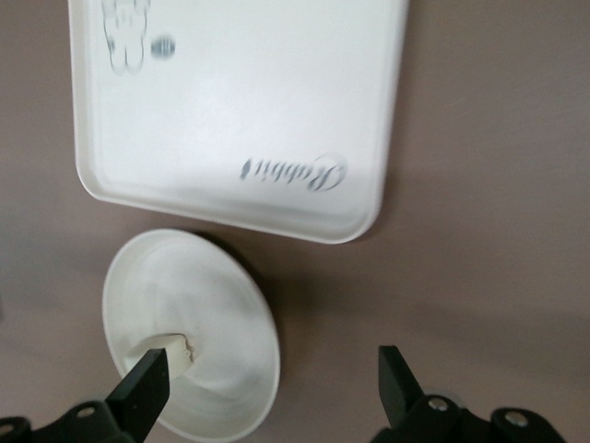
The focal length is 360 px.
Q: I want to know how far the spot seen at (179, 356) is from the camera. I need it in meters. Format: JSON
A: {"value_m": 0.331}
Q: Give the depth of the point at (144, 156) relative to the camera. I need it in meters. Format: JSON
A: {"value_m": 0.328}
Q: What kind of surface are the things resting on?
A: They are on a plain, smooth brownish-grey surface.
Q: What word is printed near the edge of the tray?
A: "Rabbit", upside down
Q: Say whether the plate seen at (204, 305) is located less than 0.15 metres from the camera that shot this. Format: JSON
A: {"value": false}
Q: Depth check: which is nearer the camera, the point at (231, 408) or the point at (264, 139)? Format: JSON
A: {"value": "point at (264, 139)"}
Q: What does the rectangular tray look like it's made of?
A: It appears to be made of smooth, hard plastic.
